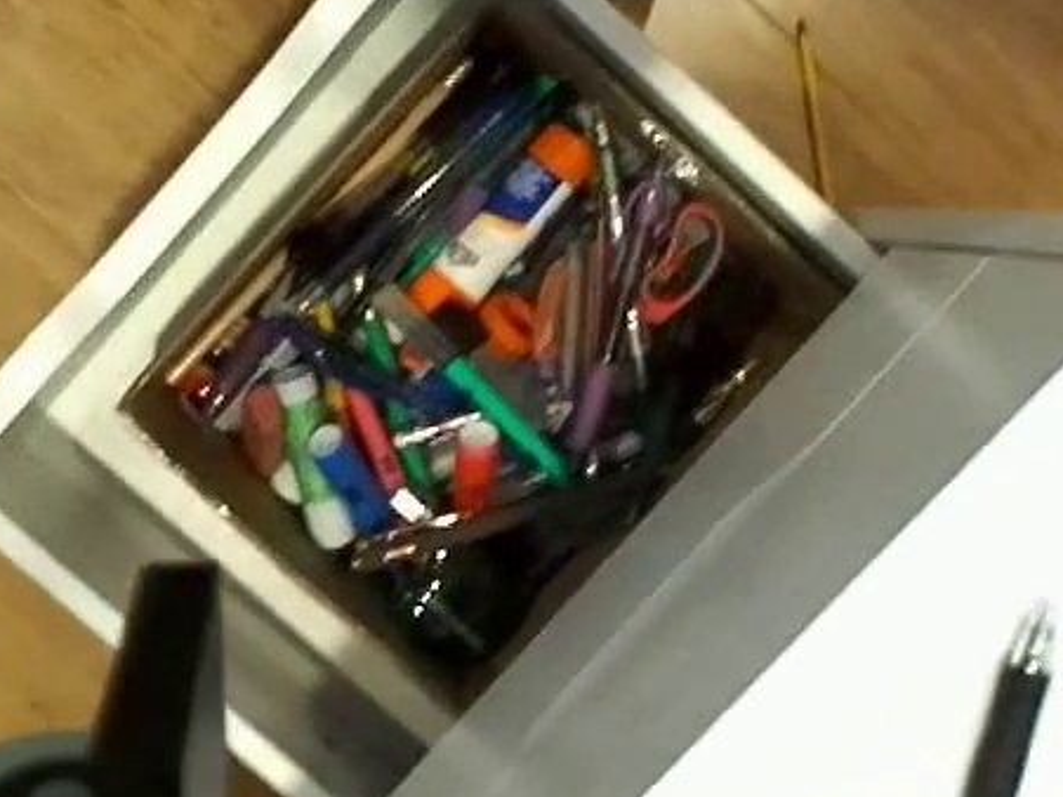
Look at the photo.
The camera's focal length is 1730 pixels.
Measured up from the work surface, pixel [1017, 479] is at 0 mm.
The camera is 404 mm above the work surface.
